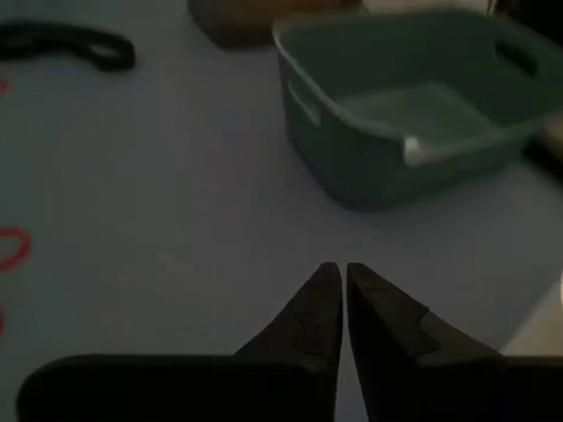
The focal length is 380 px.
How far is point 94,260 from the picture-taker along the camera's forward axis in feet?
0.765

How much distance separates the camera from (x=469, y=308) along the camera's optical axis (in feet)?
0.716

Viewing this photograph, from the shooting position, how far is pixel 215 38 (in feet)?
1.355

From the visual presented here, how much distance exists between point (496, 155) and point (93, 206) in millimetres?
286

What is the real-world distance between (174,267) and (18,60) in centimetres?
29.2

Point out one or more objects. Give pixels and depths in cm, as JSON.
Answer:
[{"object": "teal basket", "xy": [424, 117], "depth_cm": 34.1}]

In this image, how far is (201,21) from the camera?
43.3cm

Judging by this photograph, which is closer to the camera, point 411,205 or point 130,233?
point 130,233

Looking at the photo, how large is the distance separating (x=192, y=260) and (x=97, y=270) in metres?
0.054

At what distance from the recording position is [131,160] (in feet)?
0.959

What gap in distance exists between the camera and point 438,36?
0.335 metres

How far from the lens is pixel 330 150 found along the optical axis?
9.34 inches

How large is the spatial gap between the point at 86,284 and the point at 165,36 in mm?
306

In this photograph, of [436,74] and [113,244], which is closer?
[113,244]

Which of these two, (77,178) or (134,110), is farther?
(134,110)

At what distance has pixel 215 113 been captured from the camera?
0.336 meters

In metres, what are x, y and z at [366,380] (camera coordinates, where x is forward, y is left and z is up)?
(0.080, -0.018, -0.036)

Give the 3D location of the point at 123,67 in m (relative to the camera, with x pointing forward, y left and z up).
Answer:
(0.372, 0.148, 0.136)
